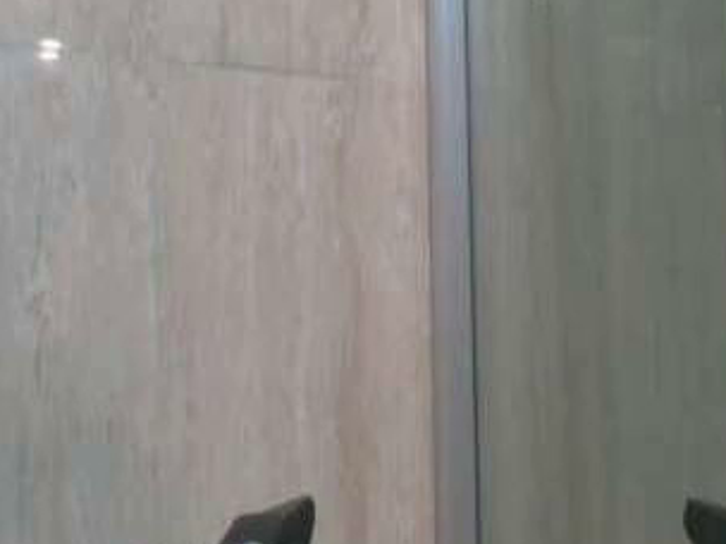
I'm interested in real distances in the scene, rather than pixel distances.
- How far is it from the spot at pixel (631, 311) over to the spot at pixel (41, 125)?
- Roughly 48.6 centimeters in a straight line.
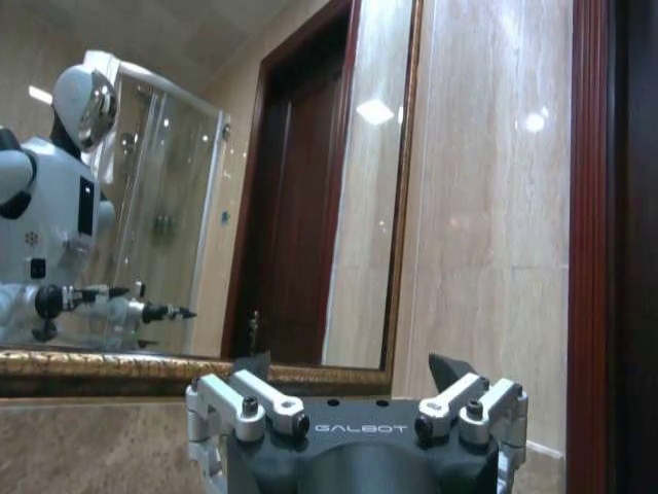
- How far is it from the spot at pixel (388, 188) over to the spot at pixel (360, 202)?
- Roughly 12.6 centimeters in a straight line.
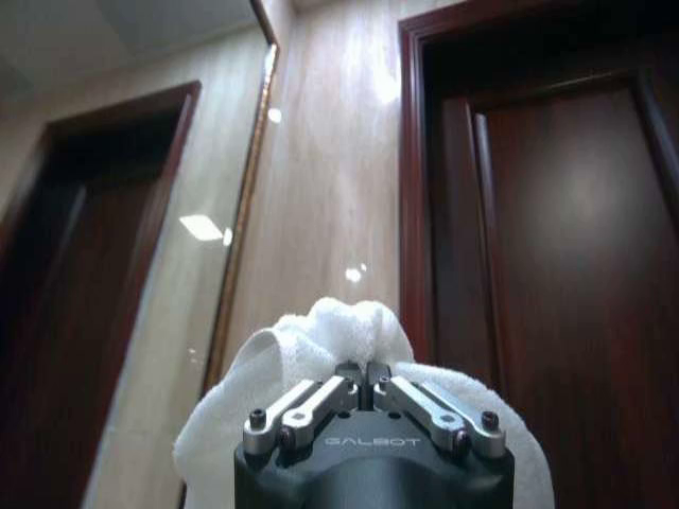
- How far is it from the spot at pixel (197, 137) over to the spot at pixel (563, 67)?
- Roughly 107.2 centimeters in a straight line.
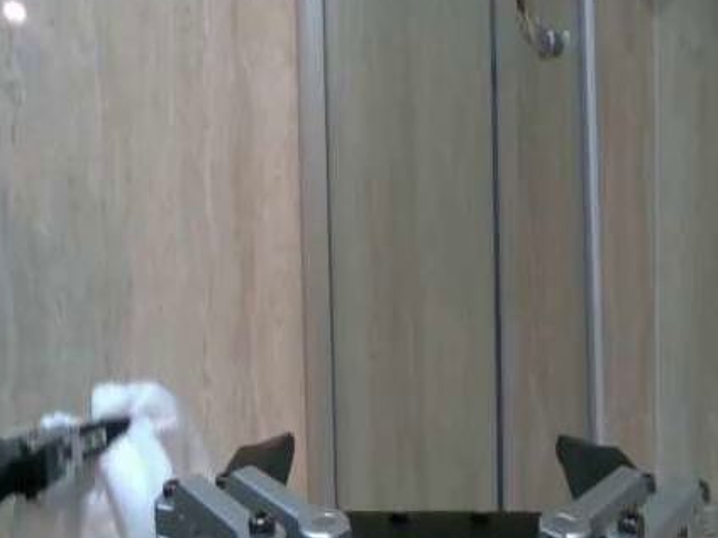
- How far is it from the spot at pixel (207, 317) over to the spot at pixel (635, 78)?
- Roughly 97.3 centimeters in a straight line.
